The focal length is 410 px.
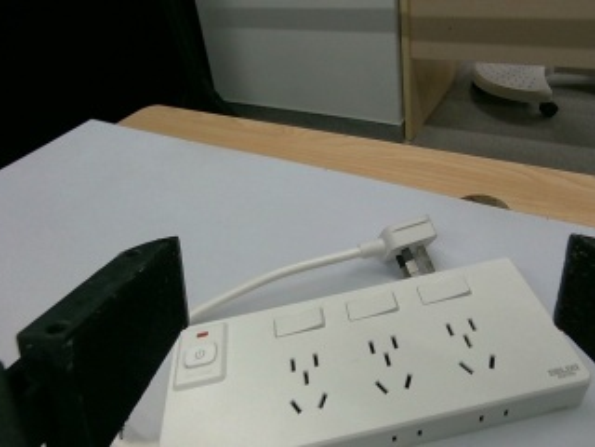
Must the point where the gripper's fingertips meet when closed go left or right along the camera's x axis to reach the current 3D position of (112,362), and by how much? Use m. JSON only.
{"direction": "left", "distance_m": 0.050}

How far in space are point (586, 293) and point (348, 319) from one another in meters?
0.16

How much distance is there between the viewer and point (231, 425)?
20.2 cm

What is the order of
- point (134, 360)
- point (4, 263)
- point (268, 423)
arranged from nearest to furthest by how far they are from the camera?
point (134, 360) < point (268, 423) < point (4, 263)

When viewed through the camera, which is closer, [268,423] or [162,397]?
[268,423]

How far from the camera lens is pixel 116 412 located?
0.232 feet

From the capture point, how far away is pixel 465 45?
4.120 ft

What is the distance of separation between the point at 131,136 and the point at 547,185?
493 millimetres

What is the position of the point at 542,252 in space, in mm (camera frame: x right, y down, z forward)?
(173, 20, 271)

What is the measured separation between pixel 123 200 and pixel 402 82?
1.22m

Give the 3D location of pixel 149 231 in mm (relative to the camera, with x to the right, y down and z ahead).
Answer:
(-133, 8, 380)

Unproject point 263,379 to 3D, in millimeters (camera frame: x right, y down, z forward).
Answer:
(-18, 82, 216)

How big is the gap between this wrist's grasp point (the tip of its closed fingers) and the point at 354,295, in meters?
0.14

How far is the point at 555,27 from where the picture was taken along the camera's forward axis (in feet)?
3.58

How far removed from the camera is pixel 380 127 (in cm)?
155.2

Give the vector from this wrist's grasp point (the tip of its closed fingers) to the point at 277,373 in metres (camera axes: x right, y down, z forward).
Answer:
(-0.029, 0.073, 0.106)

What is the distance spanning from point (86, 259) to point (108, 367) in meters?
0.33

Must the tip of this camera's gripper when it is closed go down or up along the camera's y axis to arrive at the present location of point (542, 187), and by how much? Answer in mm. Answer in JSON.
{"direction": "up", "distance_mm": 40}

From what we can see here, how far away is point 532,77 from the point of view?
1560mm

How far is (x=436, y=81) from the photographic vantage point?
164.0 cm

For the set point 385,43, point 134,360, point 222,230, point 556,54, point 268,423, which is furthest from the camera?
point 385,43

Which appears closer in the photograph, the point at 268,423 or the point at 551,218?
the point at 268,423

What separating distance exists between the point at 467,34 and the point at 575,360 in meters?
1.30

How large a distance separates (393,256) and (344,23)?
1.32 meters

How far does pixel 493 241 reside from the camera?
28.8cm

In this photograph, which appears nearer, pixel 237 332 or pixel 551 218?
pixel 237 332

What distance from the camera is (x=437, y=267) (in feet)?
0.92
